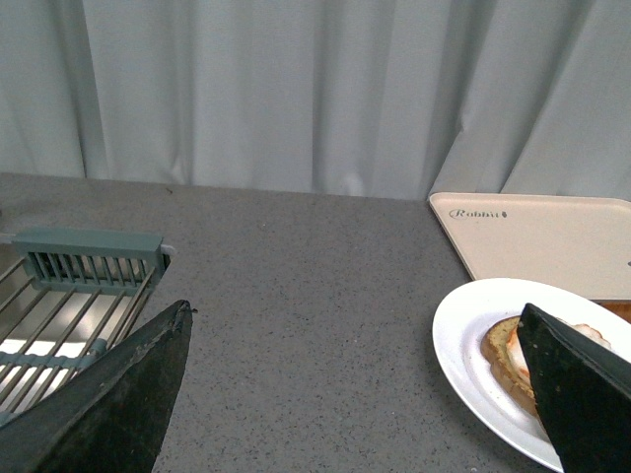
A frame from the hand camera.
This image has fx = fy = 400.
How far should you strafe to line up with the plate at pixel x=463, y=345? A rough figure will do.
Looks like 14 centimeters right.
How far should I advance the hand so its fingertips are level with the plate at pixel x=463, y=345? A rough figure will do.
Around 21 centimeters to go.
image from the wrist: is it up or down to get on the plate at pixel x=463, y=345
Down from the camera's view.
